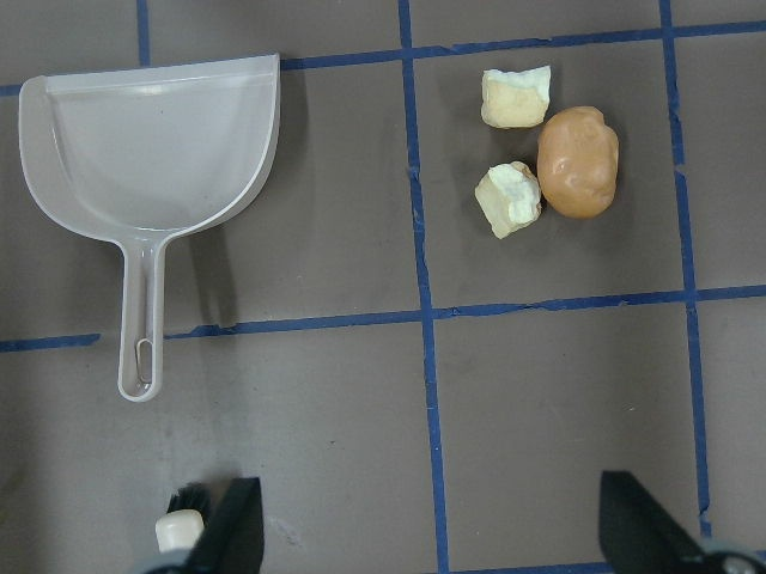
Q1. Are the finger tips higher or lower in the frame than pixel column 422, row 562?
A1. higher

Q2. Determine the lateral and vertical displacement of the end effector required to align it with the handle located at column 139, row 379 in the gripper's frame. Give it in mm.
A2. left: 206 mm, down: 40 mm

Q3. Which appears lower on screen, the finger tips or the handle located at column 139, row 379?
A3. the finger tips

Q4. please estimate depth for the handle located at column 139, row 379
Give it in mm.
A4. 434 mm

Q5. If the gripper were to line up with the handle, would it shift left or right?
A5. left

